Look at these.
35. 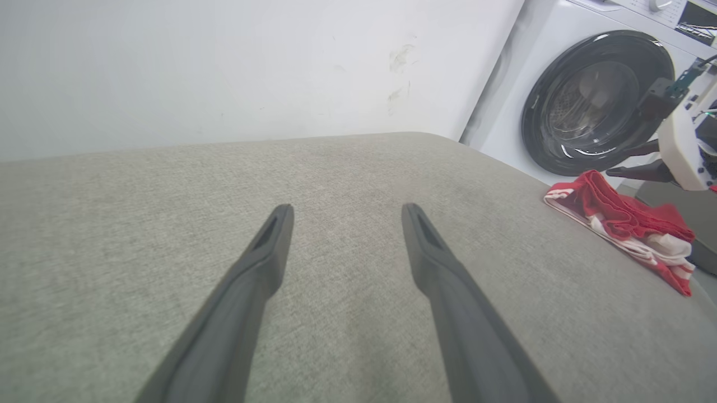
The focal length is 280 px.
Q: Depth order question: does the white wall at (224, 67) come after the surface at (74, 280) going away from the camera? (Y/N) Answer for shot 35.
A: Y
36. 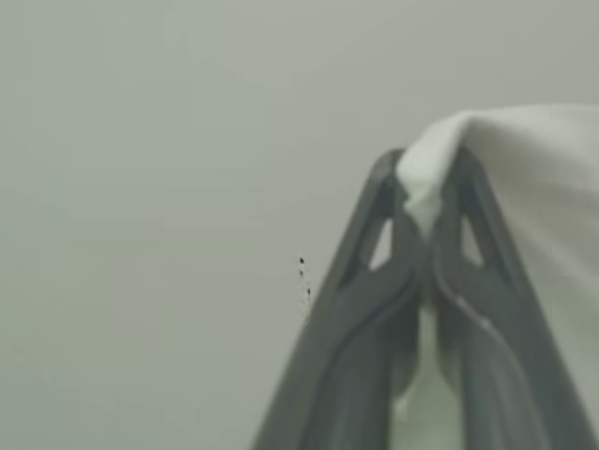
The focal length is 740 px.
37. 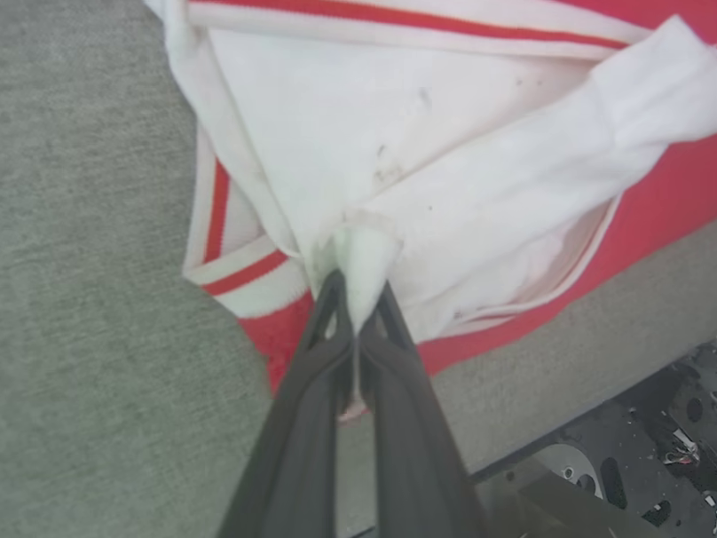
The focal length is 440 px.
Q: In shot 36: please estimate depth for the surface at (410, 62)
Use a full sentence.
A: The distance from the camera to the surface at (410, 62) is 64.9 centimetres.
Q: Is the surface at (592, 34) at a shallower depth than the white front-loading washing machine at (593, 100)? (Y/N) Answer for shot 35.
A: Y
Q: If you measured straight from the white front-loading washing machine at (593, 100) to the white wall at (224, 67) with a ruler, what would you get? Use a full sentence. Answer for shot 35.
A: Between the white front-loading washing machine at (593, 100) and the white wall at (224, 67), the distance is 114.6 centimetres.
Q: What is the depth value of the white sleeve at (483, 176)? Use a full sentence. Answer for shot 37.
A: The photo places the white sleeve at (483, 176) at a depth of 10.8 centimetres.
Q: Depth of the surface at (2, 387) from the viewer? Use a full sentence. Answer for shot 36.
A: Relative to the camera, the surface at (2, 387) sits at a depth of 59.8 centimetres.
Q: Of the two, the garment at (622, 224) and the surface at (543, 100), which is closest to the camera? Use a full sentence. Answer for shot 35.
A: Between the garment at (622, 224) and the surface at (543, 100), the one that comes first in depth is the garment at (622, 224).
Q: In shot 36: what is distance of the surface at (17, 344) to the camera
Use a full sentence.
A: Judging by eye, the surface at (17, 344) is 60.3 centimetres from the camera.
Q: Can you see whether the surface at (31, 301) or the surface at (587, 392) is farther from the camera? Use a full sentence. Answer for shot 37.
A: Comparing how far the surface at (31, 301) and the surface at (587, 392) are from the camera, the farther is the surface at (587, 392).
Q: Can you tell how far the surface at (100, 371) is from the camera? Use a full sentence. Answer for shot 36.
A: Judging by eye, the surface at (100, 371) is 60.5 centimetres from the camera.
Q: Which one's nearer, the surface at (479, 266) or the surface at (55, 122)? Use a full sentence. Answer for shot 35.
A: Between the surface at (479, 266) and the surface at (55, 122), the one more in the foreground is the surface at (479, 266).
